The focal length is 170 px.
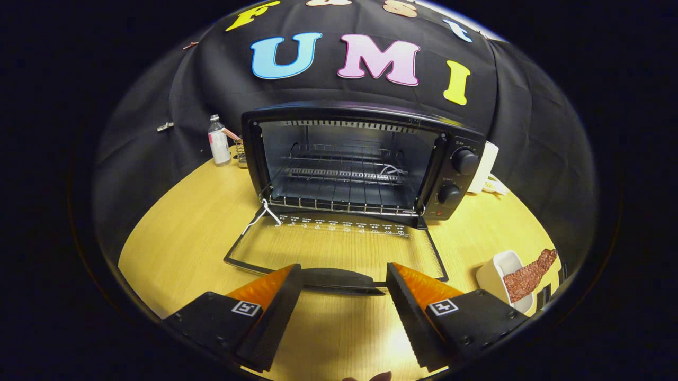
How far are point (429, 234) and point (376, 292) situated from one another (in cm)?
14.2

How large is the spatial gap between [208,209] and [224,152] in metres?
0.26

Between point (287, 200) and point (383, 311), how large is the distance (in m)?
0.21

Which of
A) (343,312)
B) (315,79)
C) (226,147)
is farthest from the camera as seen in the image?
(315,79)

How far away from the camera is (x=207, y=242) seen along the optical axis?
0.702ft

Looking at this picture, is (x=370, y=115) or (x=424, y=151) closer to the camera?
(x=370, y=115)

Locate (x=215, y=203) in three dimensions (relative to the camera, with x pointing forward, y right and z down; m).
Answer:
(0.296, -0.273, 0.016)

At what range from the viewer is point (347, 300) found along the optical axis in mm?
169

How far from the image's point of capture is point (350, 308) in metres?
0.16

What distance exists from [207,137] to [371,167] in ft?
2.67

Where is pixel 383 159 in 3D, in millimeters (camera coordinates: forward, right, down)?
(386, 90, -101)

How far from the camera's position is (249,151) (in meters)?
0.21

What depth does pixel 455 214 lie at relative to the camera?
0.30 m

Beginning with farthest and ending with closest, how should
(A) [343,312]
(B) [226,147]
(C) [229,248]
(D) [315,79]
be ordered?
(D) [315,79], (B) [226,147], (C) [229,248], (A) [343,312]

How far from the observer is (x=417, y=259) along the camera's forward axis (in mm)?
215

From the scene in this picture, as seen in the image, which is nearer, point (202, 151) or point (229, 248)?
point (229, 248)

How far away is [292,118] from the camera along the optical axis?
178mm

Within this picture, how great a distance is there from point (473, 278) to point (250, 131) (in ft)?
1.28

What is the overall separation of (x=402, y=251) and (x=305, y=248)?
13.8 cm

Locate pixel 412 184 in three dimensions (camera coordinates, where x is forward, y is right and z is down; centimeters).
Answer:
(27.1, 11.3, -2.5)

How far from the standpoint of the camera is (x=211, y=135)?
37.3 centimetres

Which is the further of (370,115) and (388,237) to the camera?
(388,237)

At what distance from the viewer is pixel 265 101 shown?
0.59 meters
